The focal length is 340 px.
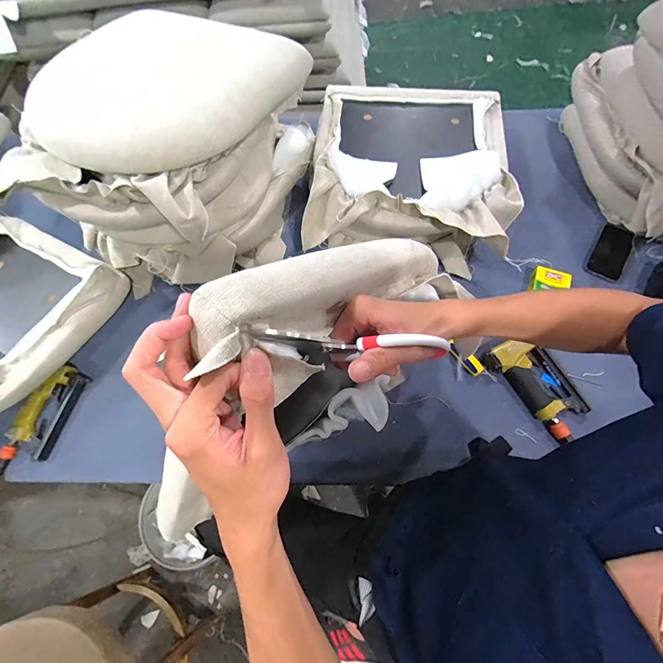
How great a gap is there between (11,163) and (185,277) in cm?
32.8

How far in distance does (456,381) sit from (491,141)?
1.883 ft

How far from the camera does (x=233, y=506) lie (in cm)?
21.9

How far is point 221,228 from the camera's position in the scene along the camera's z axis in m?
0.719

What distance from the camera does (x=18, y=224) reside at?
0.872 metres

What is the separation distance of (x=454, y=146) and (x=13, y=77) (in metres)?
1.759

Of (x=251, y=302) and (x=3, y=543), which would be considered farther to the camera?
(x=3, y=543)

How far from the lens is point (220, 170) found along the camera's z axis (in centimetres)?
64.7

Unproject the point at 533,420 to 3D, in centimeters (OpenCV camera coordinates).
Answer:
(40.5, 17.8, 68.8)

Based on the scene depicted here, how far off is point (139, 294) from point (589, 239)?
111.8 cm

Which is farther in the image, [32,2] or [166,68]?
[32,2]

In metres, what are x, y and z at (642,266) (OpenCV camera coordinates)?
(0.717, -0.150, 0.790)

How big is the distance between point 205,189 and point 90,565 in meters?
1.555

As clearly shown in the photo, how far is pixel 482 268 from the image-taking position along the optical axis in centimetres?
83.5

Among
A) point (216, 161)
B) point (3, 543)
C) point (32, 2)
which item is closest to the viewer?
point (216, 161)

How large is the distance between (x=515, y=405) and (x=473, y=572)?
0.476m

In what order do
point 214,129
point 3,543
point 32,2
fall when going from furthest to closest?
1. point 3,543
2. point 32,2
3. point 214,129

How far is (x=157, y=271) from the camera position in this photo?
76.1 cm

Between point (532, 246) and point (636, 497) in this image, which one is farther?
point (532, 246)

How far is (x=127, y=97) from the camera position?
0.668 m

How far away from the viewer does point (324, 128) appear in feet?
2.858

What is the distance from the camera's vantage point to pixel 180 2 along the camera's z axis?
1.134 m

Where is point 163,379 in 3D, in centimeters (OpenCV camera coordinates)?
(-10.9, 3.1, 22.2)
